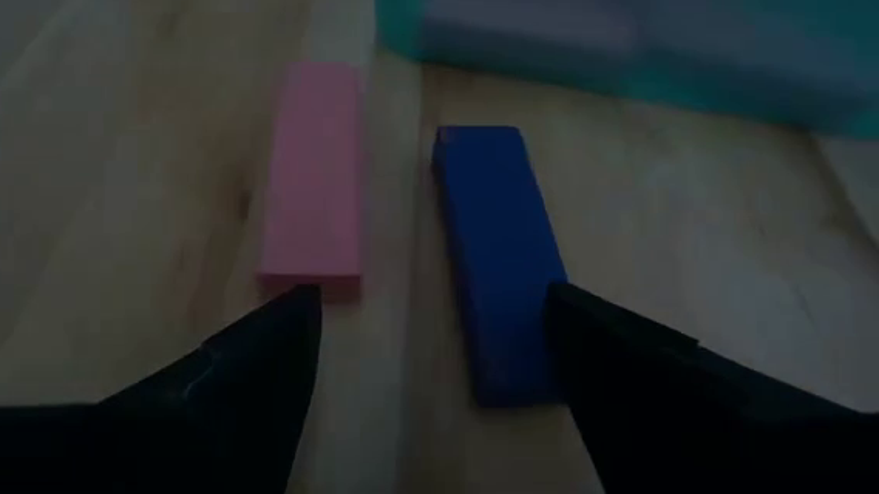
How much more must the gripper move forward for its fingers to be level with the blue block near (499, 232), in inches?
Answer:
Estimated 1.0in.
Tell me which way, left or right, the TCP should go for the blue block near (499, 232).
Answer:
Easy: right.
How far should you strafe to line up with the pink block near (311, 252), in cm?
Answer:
2.9cm left or so.
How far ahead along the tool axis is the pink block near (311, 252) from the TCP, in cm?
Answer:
Close to 1.6cm.
